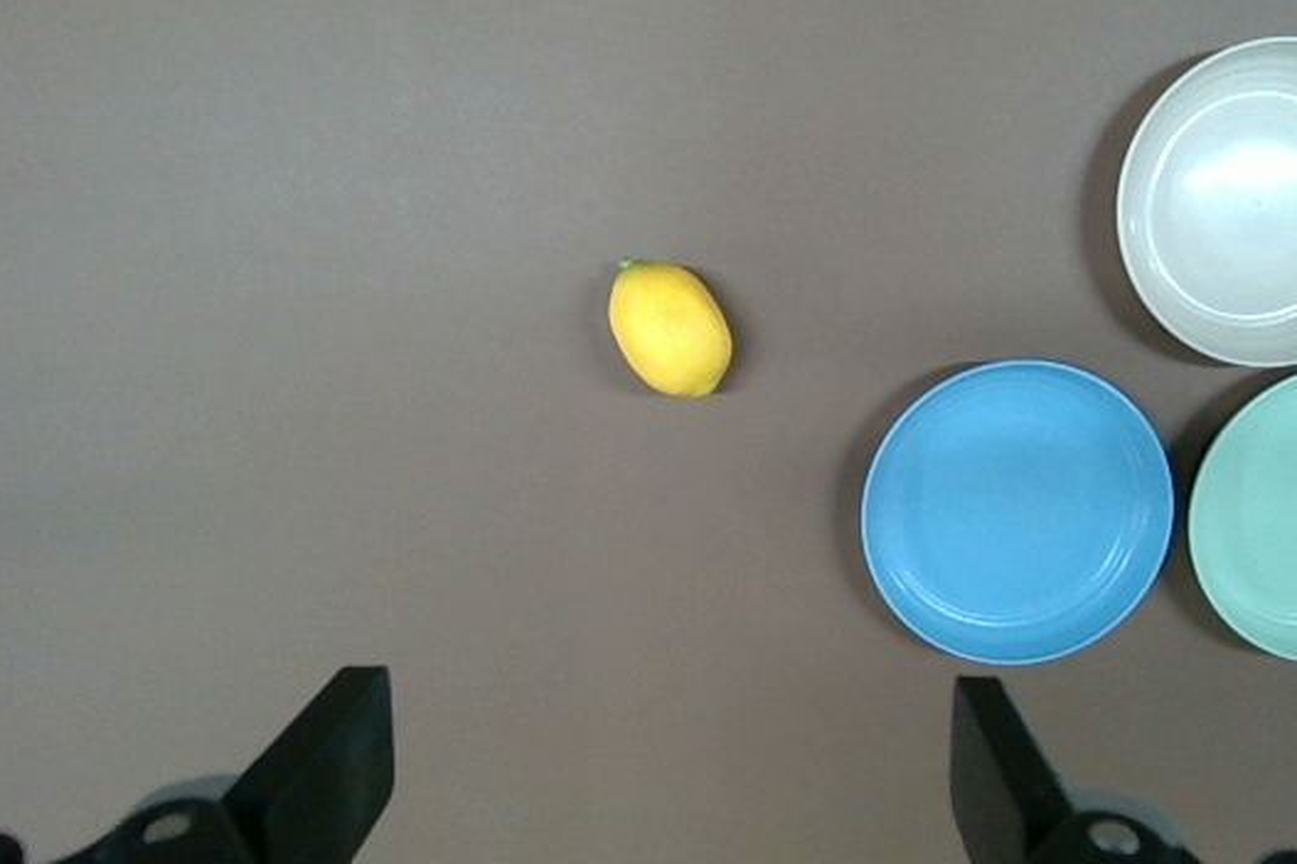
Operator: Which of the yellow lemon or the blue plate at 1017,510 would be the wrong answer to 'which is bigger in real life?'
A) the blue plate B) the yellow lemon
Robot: B
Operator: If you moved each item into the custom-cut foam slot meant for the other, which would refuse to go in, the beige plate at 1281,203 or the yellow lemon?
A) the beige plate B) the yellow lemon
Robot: A
